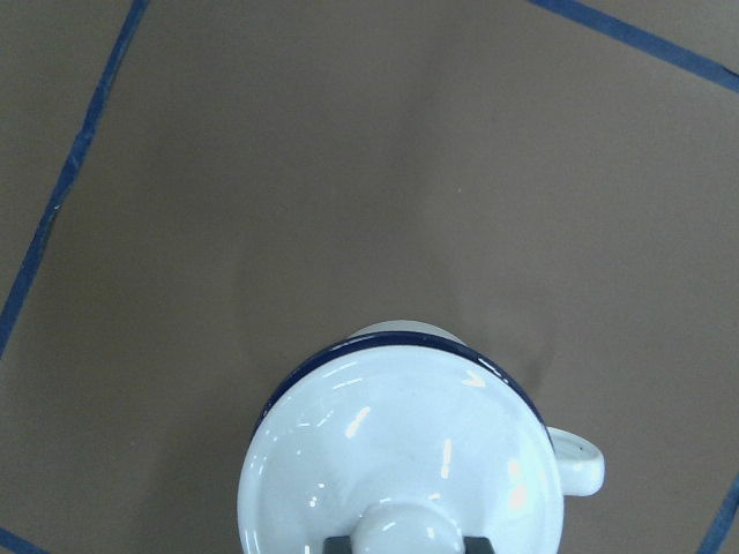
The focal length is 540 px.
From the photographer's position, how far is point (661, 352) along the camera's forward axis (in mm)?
273

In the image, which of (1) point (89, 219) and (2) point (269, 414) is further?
(1) point (89, 219)

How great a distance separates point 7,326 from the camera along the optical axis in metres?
0.301

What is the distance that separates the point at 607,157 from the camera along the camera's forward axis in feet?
0.891

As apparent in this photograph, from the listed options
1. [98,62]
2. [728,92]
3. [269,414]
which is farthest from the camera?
[98,62]

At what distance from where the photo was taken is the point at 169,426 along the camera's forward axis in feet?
0.968

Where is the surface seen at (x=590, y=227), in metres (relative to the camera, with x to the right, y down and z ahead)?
(0.112, -0.027, 0.273)

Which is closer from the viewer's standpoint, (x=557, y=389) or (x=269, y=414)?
(x=269, y=414)

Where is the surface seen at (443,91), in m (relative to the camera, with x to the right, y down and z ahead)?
(0.038, -0.097, 0.277)

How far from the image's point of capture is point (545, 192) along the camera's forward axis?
275 mm

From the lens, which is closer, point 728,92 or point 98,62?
point 728,92

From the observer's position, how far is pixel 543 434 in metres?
0.159

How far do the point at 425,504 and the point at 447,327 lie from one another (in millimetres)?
143

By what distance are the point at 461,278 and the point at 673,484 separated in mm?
151

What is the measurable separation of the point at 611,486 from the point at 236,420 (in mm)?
200

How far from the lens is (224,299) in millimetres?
290

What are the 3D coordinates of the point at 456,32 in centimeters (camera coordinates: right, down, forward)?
(4.5, -12.7, 27.6)

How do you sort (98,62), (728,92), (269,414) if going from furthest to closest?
(98,62)
(728,92)
(269,414)

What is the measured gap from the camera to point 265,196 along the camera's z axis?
0.287 m

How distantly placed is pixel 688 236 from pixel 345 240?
17.4 cm

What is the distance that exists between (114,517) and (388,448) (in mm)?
226

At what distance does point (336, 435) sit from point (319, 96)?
19.3cm

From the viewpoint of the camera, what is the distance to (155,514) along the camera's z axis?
29.7cm
